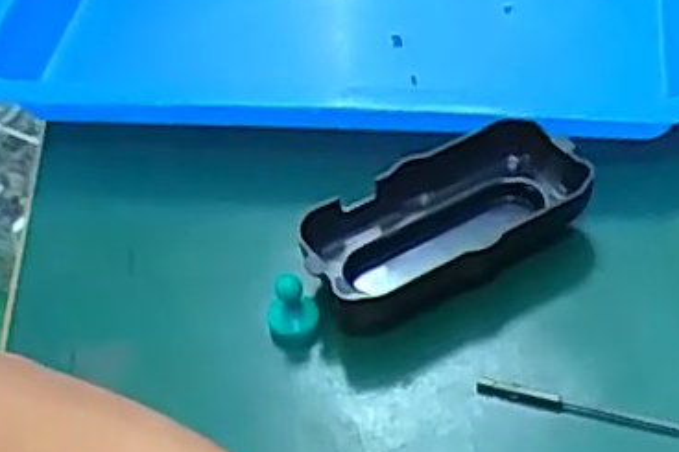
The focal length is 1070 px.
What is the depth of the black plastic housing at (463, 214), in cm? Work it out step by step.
Opposite edges: (318, 290), (586, 159)
Physical span ≈ 11.3 cm
Span in pixels = √((586 - 318)² + (290 - 159)²) = 298 px
Distance from the camera = focal length × physical span / span in pixels = 1070 × 11.3 / 298 = 40.6 cm
